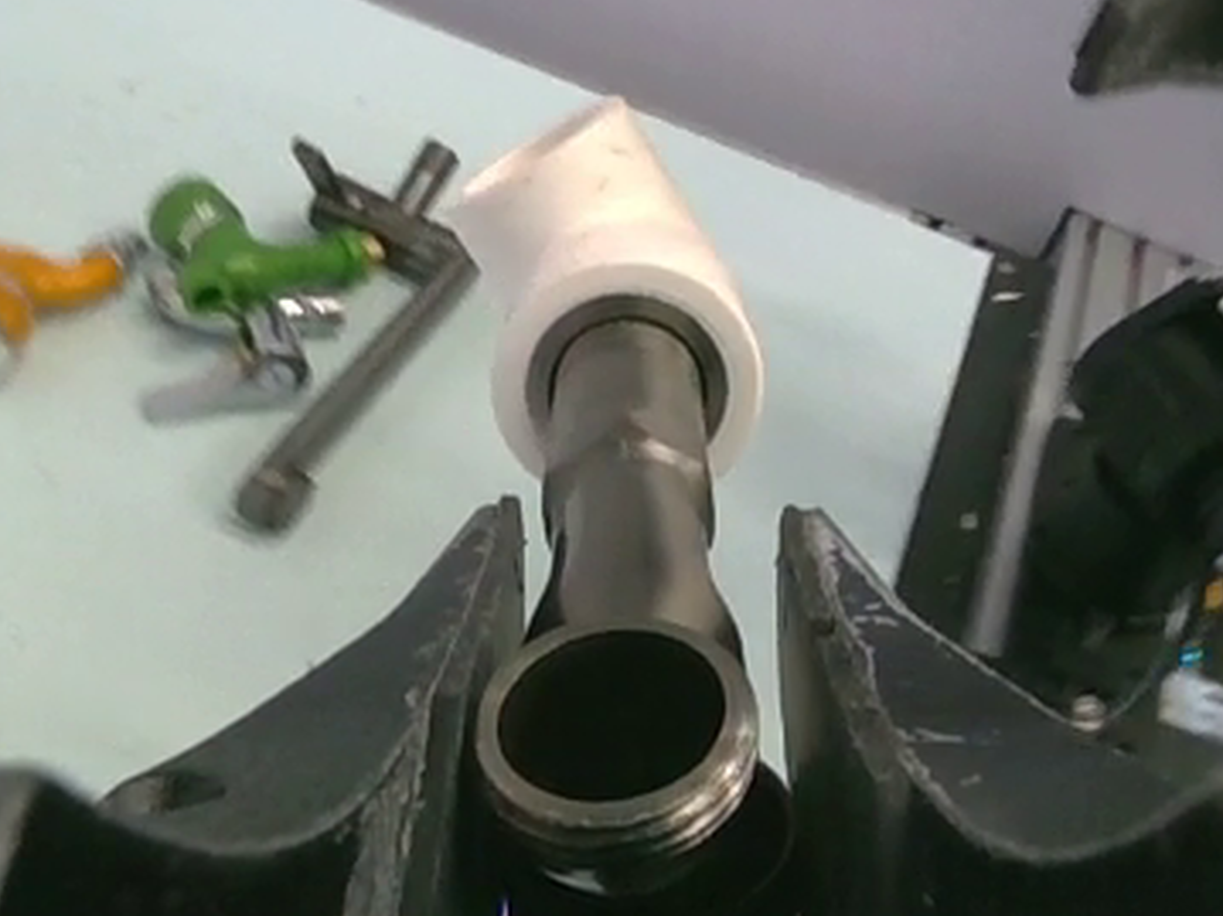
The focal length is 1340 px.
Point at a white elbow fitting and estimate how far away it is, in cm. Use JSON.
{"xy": [574, 223], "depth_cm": 19.4}
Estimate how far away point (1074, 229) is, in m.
0.82
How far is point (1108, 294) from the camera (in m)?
0.79
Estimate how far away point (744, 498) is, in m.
0.59
